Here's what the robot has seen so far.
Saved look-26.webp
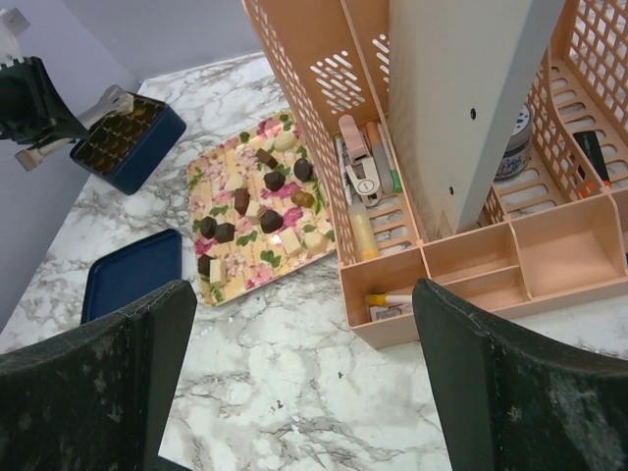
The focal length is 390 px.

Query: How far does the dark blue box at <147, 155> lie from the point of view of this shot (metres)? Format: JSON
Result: {"estimate_m": 0.715}
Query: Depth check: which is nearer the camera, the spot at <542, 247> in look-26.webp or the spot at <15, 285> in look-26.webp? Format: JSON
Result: {"estimate": "spot at <542, 247> in look-26.webp"}
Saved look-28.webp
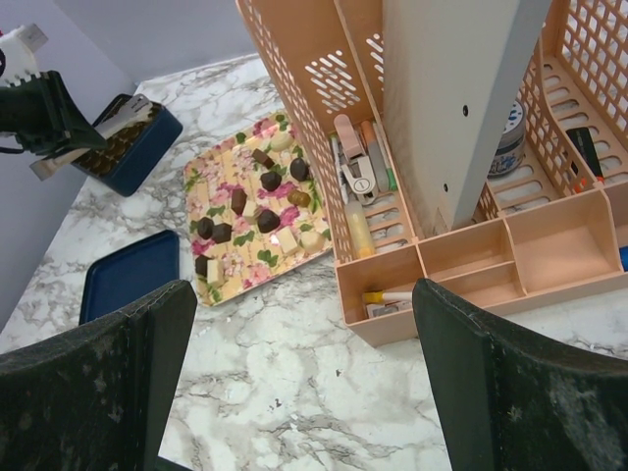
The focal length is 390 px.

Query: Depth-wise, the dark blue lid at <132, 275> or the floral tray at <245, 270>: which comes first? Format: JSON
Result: {"estimate": "floral tray"}
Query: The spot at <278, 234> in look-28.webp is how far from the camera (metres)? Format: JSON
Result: {"estimate_m": 0.521}
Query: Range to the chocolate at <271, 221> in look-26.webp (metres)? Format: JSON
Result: {"estimate_m": 0.537}
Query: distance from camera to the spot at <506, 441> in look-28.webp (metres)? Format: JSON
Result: {"estimate_m": 0.076}
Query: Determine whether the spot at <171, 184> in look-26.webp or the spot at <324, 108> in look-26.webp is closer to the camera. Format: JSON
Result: {"estimate": "spot at <324, 108> in look-26.webp"}
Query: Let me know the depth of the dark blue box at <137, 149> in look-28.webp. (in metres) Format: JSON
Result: {"estimate_m": 0.700}
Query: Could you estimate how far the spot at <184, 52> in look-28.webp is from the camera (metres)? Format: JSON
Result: {"estimate_m": 0.845}
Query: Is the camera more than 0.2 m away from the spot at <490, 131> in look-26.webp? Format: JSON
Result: {"estimate": true}
